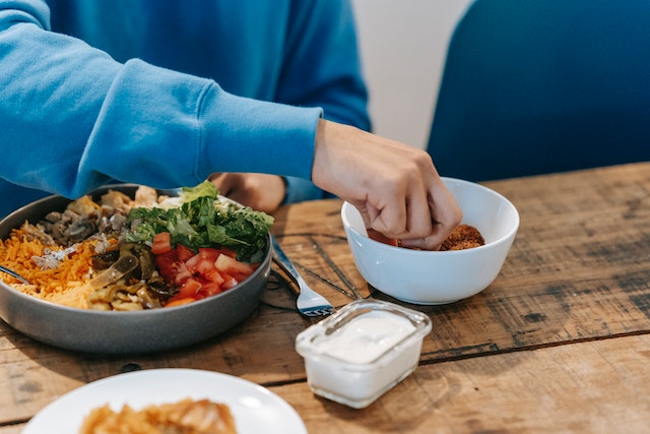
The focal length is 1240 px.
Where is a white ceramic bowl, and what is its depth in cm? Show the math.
Position in the image: (439, 265)
Edges: (360, 271), (518, 227)
Apparent size = sqrt((518 - 360)^2 + (271 - 227)^2) = 164 px
True size ≈ 14.6 cm
Depth = focal length * true size / apparent size = 1240 * 14.6 / 164 = 110.4 cm
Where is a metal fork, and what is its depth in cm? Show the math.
Position in the image: (306, 293)
Edges: (271, 235), (322, 315)
Apparent size = sqrt((322 - 271)^2 + (315 - 235)^2) = 95 px
True size ≈ 8.5 cm
Depth = focal length * true size / apparent size = 1240 * 8.5 / 95 = 110.9 cm
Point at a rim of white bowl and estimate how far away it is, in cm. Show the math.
Position in the image: (447, 252)
Edges: (345, 228), (518, 215)
Apparent size = sqrt((518 - 345)^2 + (228 - 215)^2) = 173 px
True size ≈ 15.5 cm
Depth = focal length * true size / apparent size = 1240 * 15.5 / 173 = 111.1 cm
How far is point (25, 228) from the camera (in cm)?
113.1
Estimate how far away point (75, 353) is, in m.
1.039
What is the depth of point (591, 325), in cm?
109.6
